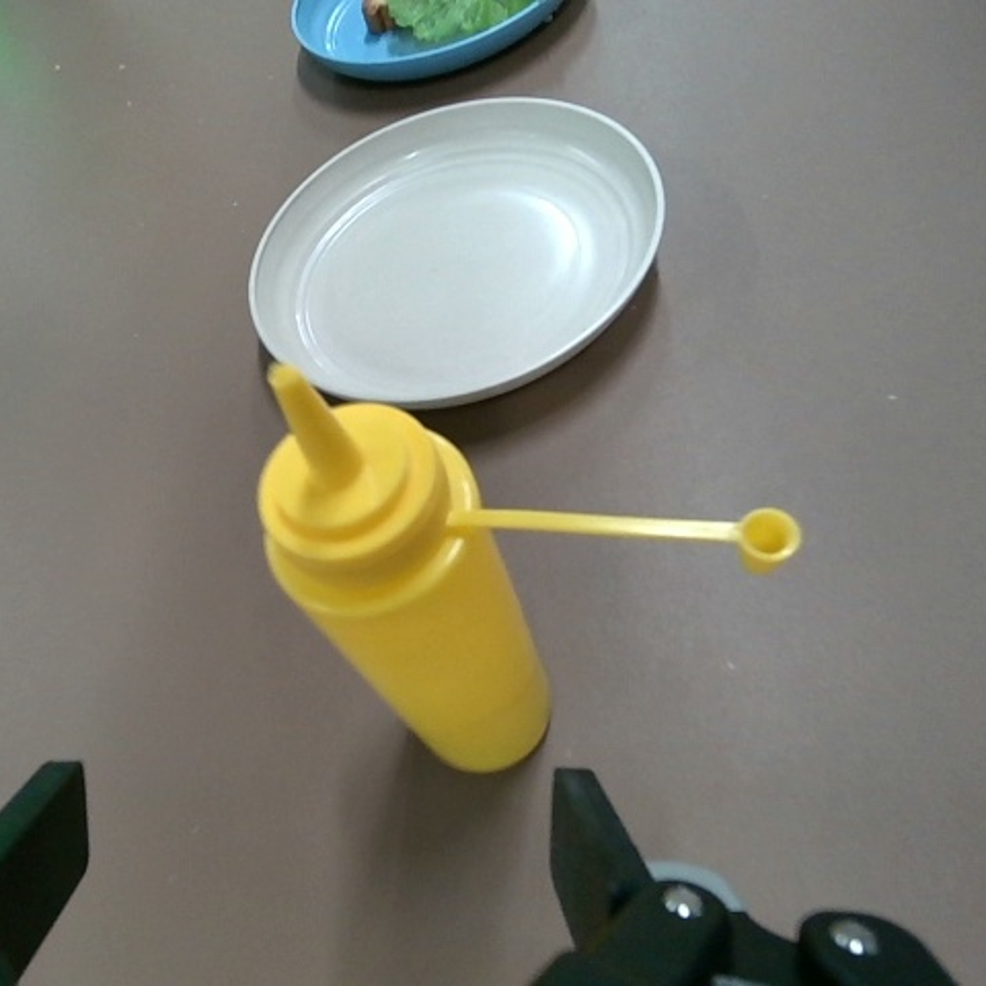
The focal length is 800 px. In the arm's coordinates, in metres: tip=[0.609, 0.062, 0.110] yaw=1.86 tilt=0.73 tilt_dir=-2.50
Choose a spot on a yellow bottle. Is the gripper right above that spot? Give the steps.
Yellow bottle: at (407, 594)
Going straight down, the gripper lands at: (450, 857)
Gap right in the picture: about 0.024 m (as if seen from straight overhead; perspective puts the point's pixel left of the landing spot)
Gap up in the picture: about 0.031 m
Picture right, in the arm's axes = (cos(yaw), sin(yaw)) = (cos(1.86), sin(1.86)) = (-0.285, 0.958)
Picture up, in the arm's axes = (-sin(yaw), cos(yaw)) = (-0.958, -0.285)
Move = gap right * picture right + gap up * picture up = 0.024 * (-0.285, 0.958) + 0.031 * (-0.958, -0.285) = (-0.037, 0.014) m
Target = tip + move = (0.609, 0.062) + (-0.037, 0.014) = (0.572, 0.076) m
Length of the move = sqrt((-0.037)^2 + 0.014^2) = 0.040 m
Lined up (within 0.02 m)? 0.040 >= 0.02, so no
